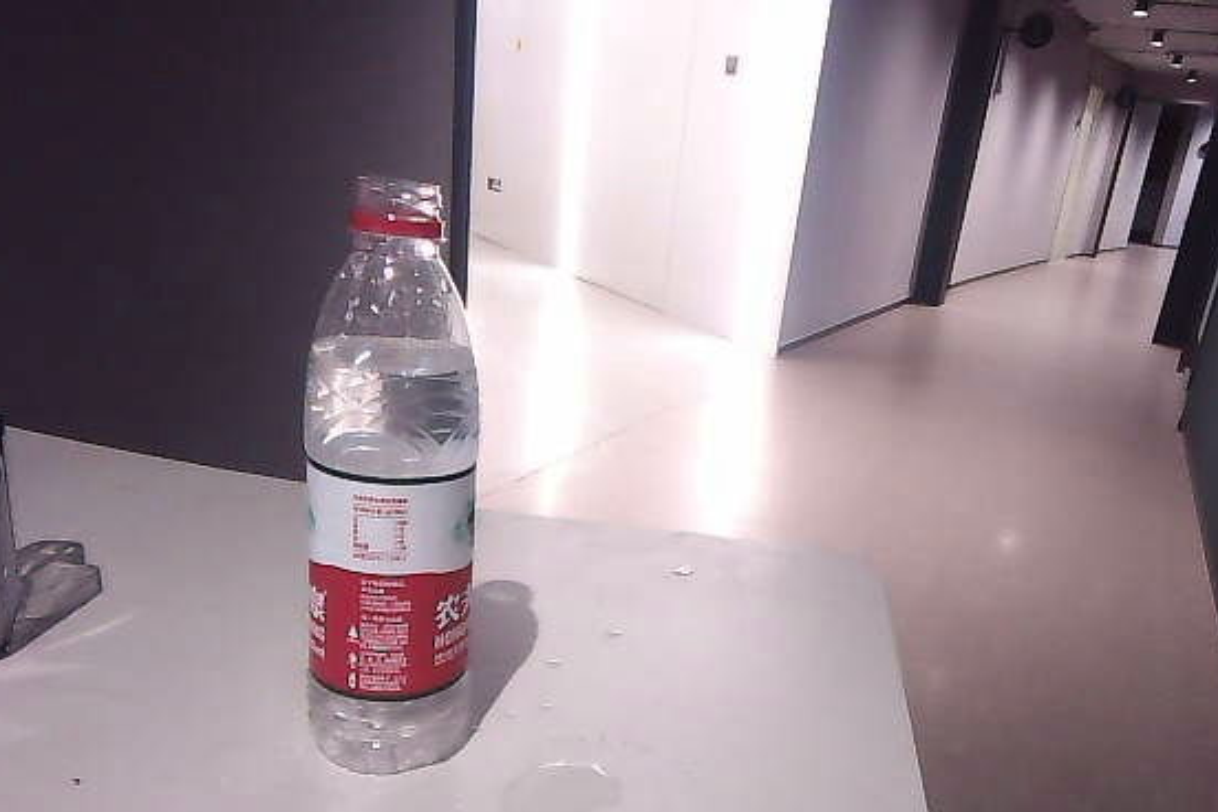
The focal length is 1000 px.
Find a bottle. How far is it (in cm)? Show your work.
Position in the image: (391, 376)
Opposite edges: (391, 179), (391, 771)
Size in the image = 771 - 179 = 592 px
Real size ≈ 22.6 cm
Distance = focal length * real size / size in the image = 1000 * 22.6 / 592 = 38.2 cm
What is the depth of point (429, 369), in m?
0.356
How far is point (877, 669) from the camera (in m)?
0.534
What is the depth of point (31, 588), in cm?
52.4
